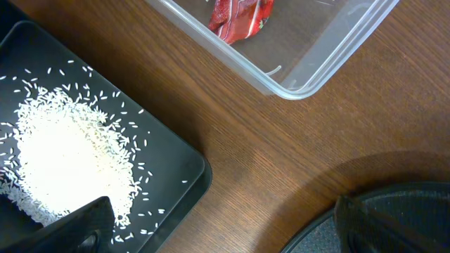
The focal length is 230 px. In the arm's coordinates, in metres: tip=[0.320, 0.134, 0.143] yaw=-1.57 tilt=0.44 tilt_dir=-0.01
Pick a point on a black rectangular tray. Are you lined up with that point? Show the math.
Black rectangular tray: at (31, 51)
Going straight down, the gripper lands at: (224, 155)
Offset right in the picture ≈ -0.202 m
Offset up in the picture ≈ 0.108 m
Picture right, in the arm's axes = (cos(yaw), sin(yaw)) = (cos(-1.57), sin(-1.57)) = (0.001, -1.000)
Picture up, in the arm's axes = (-sin(yaw), cos(yaw)) = (1.000, 0.001)
Move = offset right × picture right + offset up × picture up = -0.202 × (0.001, -1.000) + 0.108 × (1.000, 0.001) = (0.108, 0.202) m
Goal = tip + move = (0.320, 0.134) + (0.108, 0.202) = (0.428, 0.336) m
Length of the move = √(0.108² + 0.202²) = 0.229 m
Lined up (within 0.02 m)? 0.229 ≥ 0.02, so no
